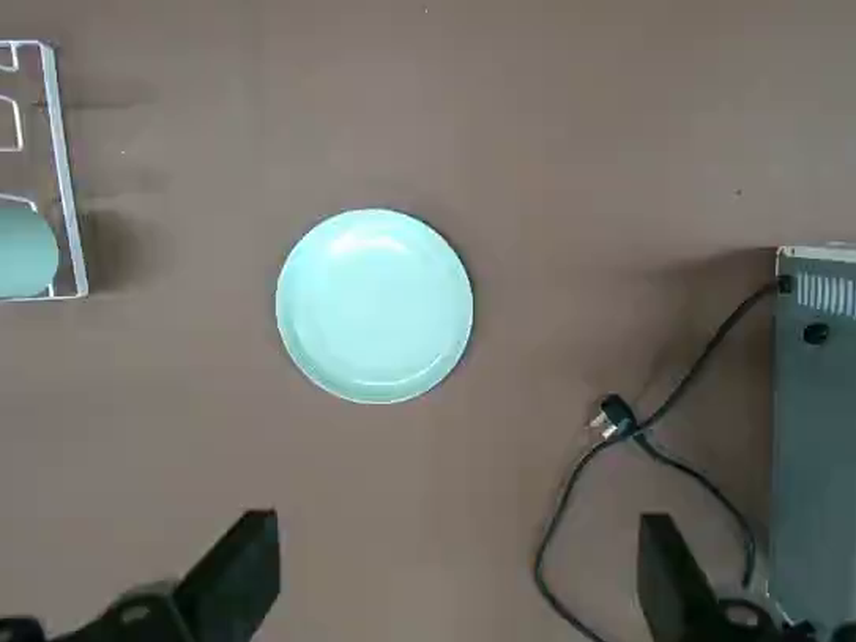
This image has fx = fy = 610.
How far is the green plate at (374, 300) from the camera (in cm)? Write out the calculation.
True size ≈ 18.6 cm
Edge pixels: (276, 306), (472, 306)
Apparent size = 472 - 276 = 196 px
Distance = focal length · true size / apparent size = 610 · 18.6 / 196 = 57.9 cm
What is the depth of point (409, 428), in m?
0.616
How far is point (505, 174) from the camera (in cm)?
57.9
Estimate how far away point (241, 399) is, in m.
0.608
